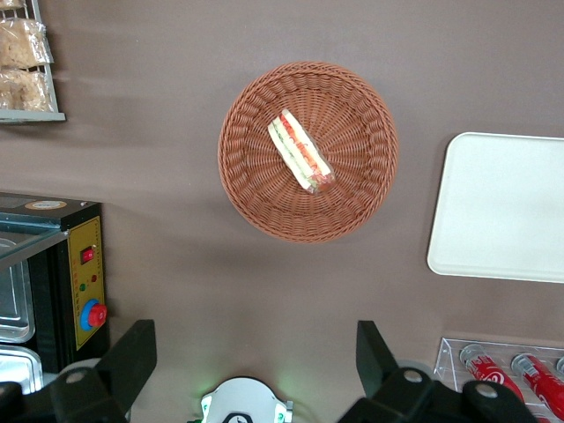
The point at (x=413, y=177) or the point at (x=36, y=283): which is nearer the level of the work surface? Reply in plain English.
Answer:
It's the point at (x=413, y=177).
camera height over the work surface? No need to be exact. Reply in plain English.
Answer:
The camera is at 24 in.
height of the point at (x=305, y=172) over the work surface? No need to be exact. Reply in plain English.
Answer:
Its height is 4 in.
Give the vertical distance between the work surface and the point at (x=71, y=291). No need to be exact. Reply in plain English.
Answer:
Its height is 5 in.
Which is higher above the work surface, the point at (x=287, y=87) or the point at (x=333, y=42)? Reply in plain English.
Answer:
The point at (x=287, y=87) is higher.
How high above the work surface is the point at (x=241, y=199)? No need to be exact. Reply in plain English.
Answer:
It's 2 in up.
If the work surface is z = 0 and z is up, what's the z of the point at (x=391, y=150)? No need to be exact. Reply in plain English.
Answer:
It's 2 in up.
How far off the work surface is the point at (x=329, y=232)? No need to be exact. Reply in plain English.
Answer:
It's 2 in up.
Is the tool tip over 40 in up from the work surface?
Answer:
No
